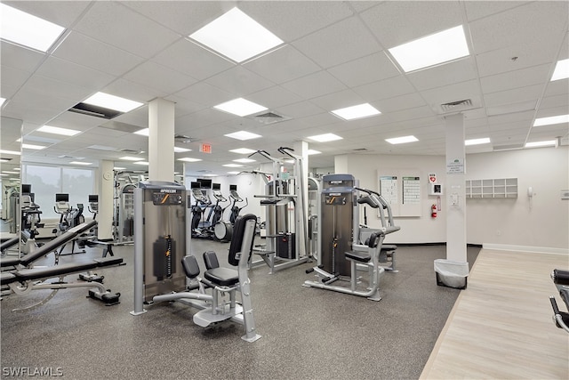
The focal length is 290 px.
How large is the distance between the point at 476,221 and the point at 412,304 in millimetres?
5657

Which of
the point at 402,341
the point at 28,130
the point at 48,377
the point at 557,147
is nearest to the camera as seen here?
the point at 48,377

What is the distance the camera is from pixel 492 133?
5.70 metres

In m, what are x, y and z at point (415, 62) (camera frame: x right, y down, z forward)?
(1.31, -1.27, 2.88)

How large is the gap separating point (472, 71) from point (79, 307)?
5124 mm

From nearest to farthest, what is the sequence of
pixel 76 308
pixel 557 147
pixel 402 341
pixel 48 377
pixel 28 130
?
pixel 48 377 < pixel 402 341 < pixel 76 308 < pixel 28 130 < pixel 557 147

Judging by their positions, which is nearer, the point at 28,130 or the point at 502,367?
the point at 502,367

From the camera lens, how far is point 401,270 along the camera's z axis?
5.33 meters

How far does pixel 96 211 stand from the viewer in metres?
8.88

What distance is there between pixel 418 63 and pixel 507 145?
5.59 metres

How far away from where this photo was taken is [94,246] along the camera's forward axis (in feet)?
25.3

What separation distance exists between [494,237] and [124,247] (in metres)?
9.86

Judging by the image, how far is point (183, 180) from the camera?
9969mm

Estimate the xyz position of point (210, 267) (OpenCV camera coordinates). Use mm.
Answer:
(-770, 803, 2988)

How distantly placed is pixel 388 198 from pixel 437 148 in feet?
6.01

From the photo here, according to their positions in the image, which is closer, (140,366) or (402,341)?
(140,366)

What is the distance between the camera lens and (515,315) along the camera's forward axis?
3.19 metres

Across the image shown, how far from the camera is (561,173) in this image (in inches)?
271

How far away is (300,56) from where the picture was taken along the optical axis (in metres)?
2.74

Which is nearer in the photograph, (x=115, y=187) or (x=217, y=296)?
(x=217, y=296)

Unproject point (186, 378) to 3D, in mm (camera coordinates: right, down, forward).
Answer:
(-688, 1321, 2018)

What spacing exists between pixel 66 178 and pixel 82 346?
34.7 ft

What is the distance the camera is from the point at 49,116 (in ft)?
15.2
